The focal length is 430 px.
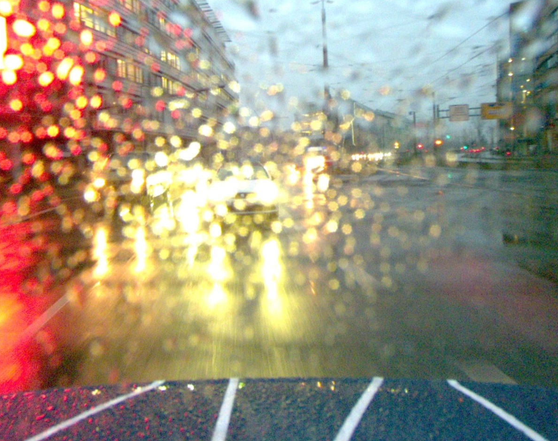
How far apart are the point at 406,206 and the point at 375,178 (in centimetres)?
1207

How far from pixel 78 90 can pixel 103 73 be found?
4628 millimetres

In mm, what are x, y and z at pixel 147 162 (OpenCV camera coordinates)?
(-4835, -2076, 14754)

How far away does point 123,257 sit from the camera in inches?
291

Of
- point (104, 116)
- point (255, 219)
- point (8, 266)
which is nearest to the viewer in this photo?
point (8, 266)

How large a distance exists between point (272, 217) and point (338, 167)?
91.0 ft

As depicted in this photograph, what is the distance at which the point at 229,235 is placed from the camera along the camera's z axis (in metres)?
8.97

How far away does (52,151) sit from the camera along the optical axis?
30.6 m

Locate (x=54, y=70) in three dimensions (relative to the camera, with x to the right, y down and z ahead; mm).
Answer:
(-15880, -10441, 27216)

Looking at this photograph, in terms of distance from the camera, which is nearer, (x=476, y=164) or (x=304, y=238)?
(x=304, y=238)

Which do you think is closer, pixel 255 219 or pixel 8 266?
pixel 8 266

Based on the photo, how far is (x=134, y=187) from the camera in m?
13.0

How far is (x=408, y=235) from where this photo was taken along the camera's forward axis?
28.1ft

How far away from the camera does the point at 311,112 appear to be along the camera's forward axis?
897 inches

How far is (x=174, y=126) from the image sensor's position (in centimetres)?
4554

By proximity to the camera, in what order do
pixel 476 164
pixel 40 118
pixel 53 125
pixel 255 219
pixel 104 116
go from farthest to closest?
pixel 476 164
pixel 104 116
pixel 53 125
pixel 40 118
pixel 255 219

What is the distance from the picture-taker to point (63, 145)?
31082 mm

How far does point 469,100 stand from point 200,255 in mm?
57953

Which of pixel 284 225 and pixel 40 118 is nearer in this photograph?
pixel 284 225

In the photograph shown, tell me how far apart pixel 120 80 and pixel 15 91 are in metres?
9.88

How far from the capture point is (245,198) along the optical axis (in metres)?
9.99

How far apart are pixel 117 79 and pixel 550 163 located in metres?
33.5

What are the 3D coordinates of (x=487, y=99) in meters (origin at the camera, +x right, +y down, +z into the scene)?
(26.29, -15.81, 56.50)
